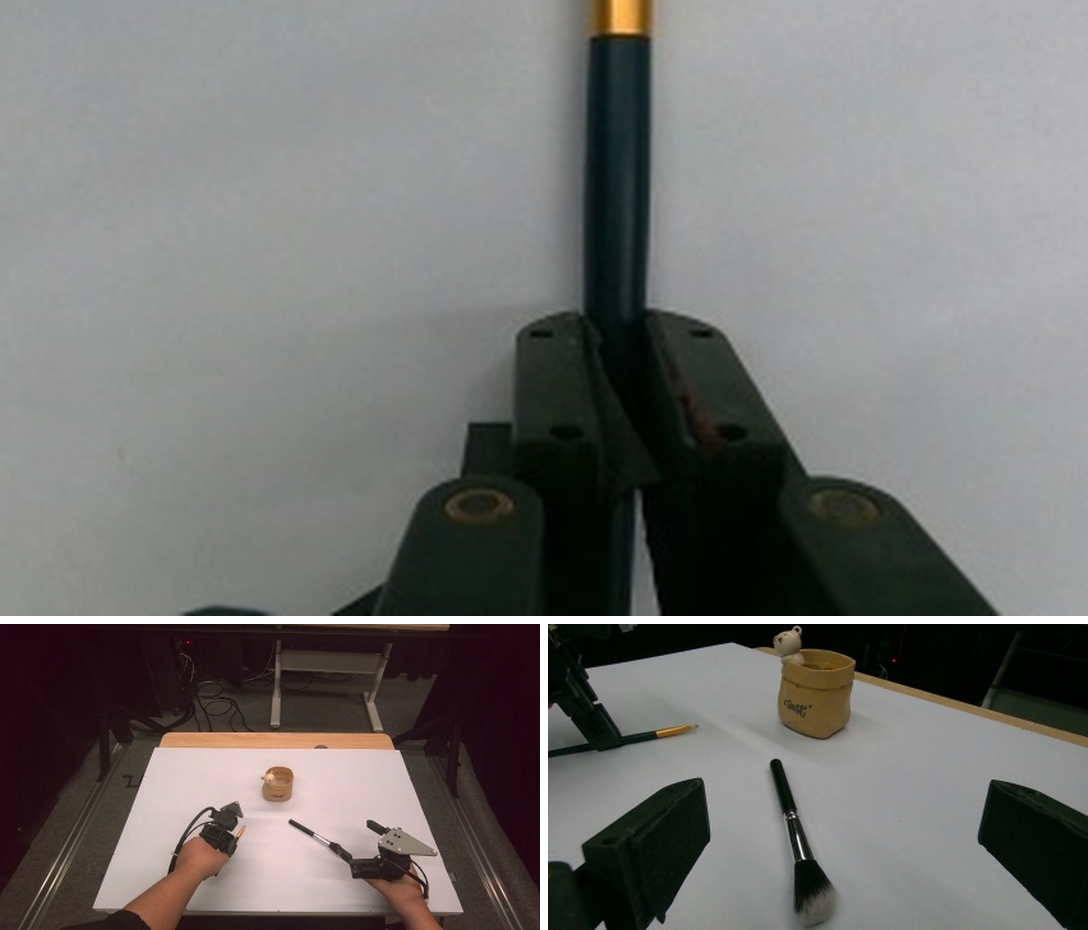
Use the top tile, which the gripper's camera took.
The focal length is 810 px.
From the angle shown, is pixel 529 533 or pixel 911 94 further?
pixel 911 94

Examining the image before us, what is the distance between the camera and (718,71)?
0.332 feet

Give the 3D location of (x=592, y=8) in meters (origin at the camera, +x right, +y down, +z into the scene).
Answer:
(0.006, -0.036, 0.099)

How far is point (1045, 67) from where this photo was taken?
0.338ft

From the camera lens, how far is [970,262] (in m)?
0.11

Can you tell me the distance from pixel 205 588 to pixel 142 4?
0.07 meters

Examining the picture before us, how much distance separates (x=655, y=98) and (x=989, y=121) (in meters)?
0.04

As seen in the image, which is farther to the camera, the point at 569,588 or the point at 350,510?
the point at 350,510

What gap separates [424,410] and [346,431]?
0.035 feet

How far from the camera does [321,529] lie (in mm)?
106

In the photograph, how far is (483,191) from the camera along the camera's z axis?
102 millimetres

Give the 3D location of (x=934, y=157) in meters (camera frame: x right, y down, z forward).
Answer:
(0.050, -0.019, 0.104)

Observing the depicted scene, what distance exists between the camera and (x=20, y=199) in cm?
9.9

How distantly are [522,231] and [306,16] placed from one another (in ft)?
0.12

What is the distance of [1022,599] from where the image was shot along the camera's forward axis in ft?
0.37

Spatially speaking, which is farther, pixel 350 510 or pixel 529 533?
pixel 350 510

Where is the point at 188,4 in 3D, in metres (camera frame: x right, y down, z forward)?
(-0.043, -0.036, 0.097)

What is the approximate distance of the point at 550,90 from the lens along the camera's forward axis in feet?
0.33

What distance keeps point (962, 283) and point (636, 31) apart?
54 millimetres

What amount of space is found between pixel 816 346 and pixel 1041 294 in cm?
3.1

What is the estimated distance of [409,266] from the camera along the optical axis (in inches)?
4.03
